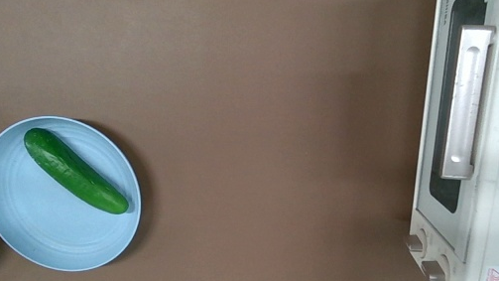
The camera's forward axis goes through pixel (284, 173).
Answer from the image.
Compute the position of the cucumber relative to the camera in cm. Axis convention: x right, y up, z backward.
-28.1, 0.6, -51.1
Measured from the camera, what are the coordinates of the handle along x right, y up, z backward? Please use cm.
15.8, 6.5, -33.8
